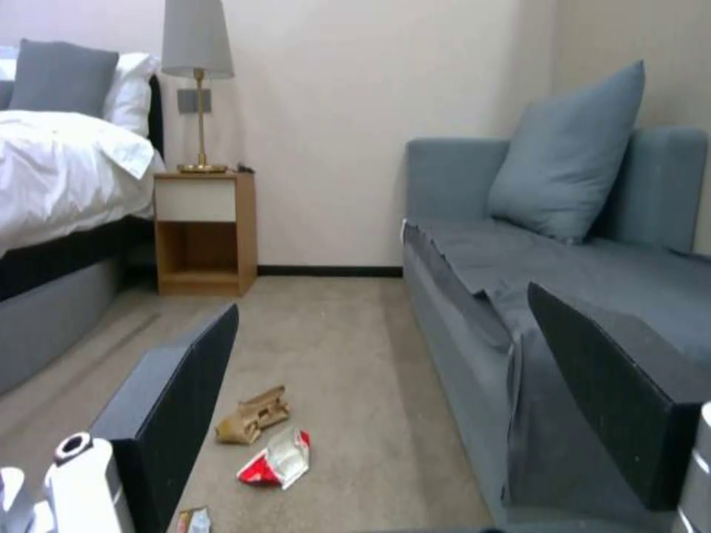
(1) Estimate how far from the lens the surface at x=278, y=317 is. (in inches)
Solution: about 61.0 inches
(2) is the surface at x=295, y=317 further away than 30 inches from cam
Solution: yes
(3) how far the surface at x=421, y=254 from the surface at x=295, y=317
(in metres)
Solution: about 0.601 metres
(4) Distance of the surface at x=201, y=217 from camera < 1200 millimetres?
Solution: no
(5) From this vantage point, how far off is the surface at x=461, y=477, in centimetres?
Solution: about 77.3 centimetres
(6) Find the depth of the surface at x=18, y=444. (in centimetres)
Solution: about 83.1 centimetres
